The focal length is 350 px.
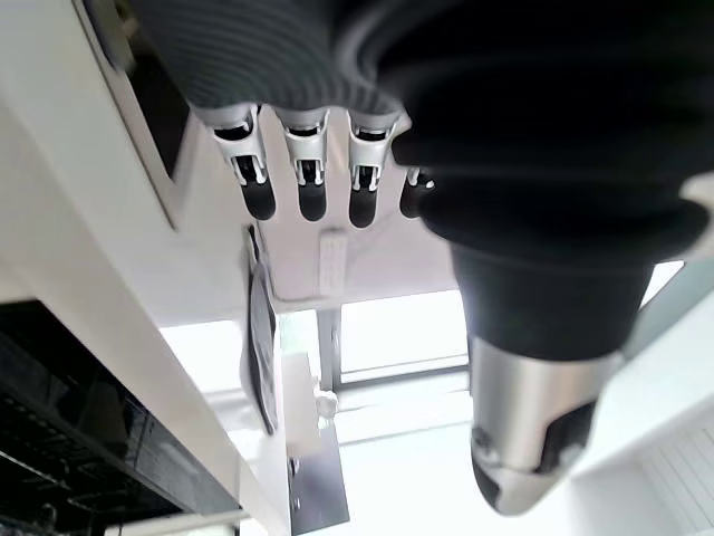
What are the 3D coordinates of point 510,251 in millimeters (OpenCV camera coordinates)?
(23, -5, 52)

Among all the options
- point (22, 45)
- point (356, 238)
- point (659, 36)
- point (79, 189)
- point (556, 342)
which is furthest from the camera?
point (356, 238)

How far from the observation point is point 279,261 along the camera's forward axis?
90.5 centimetres

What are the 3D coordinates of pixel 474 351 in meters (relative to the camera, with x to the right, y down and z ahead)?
(0.023, 0.013, 0.070)

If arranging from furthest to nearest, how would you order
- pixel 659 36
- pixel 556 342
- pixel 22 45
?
pixel 22 45
pixel 556 342
pixel 659 36

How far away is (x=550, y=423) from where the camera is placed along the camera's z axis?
0.217ft

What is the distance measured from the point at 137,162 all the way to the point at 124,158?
0.02m

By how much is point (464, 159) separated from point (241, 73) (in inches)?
1.93

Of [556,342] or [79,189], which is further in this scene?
[79,189]

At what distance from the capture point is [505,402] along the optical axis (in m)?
0.07

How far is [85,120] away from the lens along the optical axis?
0.454ft

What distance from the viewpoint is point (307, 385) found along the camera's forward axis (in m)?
1.04

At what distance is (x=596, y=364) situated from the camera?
6.0 cm

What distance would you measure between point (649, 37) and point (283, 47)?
0.05 metres

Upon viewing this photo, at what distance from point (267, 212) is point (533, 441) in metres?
0.14

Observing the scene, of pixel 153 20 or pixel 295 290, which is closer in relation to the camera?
pixel 153 20

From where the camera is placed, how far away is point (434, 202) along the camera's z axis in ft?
0.20

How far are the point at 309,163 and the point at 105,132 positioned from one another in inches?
3.62

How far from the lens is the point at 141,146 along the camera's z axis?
7.45 inches

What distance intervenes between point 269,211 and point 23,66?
3.60 inches

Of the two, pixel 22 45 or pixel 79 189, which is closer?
pixel 22 45

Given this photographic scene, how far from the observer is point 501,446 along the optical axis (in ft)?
0.24

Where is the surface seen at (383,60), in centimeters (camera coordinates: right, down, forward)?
(0.4, -3.6, 5.5)
